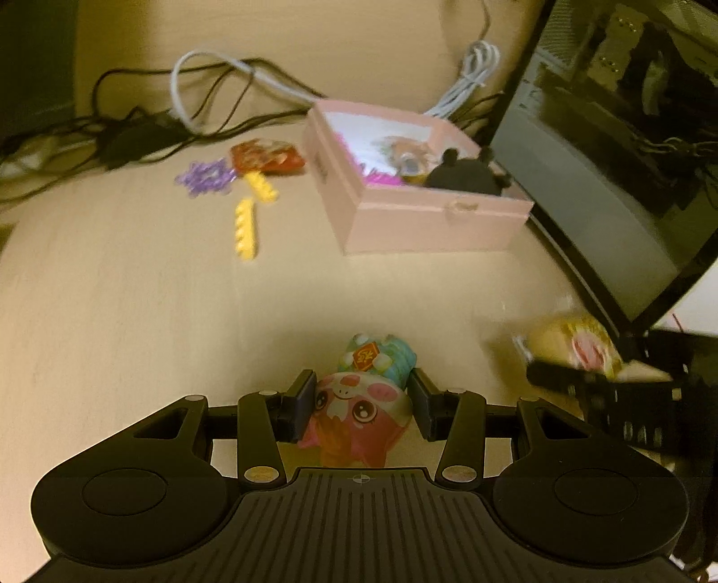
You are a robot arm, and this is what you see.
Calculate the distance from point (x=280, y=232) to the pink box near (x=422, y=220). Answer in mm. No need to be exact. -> 122 millimeters
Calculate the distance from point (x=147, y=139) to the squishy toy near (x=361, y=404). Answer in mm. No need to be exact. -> 366 millimeters
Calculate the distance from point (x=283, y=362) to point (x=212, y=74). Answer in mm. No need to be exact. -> 348 millimeters
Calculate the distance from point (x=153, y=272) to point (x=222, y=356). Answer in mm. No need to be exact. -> 91 millimeters
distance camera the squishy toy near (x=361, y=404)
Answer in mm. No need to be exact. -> 118 millimeters
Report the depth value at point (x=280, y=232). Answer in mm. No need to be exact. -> 279 millimeters
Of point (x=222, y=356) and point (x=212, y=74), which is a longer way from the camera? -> point (x=212, y=74)
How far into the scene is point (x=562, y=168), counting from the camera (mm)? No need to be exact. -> 362 millimeters
